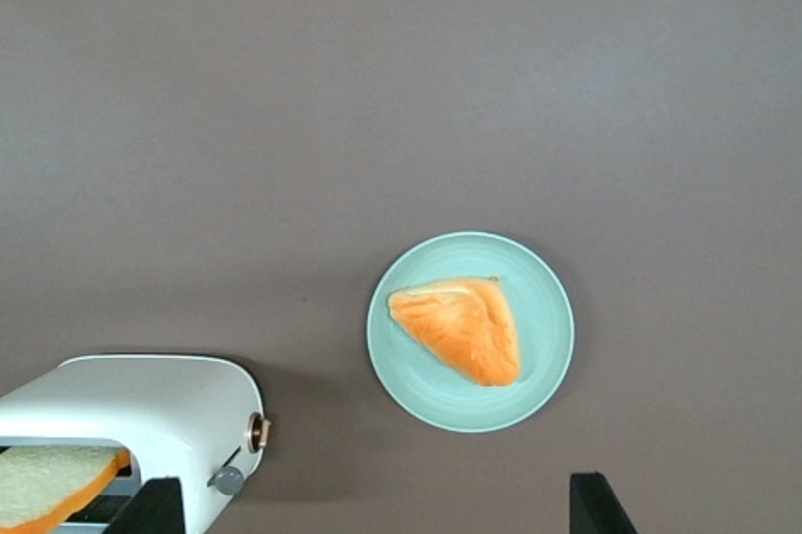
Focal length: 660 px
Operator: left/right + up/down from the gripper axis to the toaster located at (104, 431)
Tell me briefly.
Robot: Move the gripper 0.248 m left and 0.141 m down.
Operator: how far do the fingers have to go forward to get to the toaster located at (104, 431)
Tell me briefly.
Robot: I'd say 0.347 m.
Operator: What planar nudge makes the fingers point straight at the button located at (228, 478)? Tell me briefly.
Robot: 0.153 m left and 0.184 m down.
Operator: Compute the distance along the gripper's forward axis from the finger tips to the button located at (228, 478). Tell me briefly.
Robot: Close to 0.356 m.
